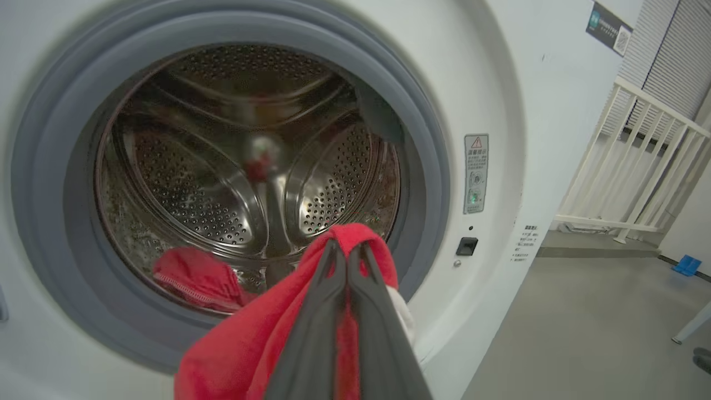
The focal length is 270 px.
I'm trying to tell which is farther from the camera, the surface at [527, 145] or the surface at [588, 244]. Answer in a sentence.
The surface at [588, 244], it's more distant.
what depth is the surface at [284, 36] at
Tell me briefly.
Depth: 0.164 m.
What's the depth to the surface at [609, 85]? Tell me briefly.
Approximately 0.244 m.
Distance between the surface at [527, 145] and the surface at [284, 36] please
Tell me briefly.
Estimated: 0.221 m.
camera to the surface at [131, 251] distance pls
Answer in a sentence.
The depth is 0.269 m.
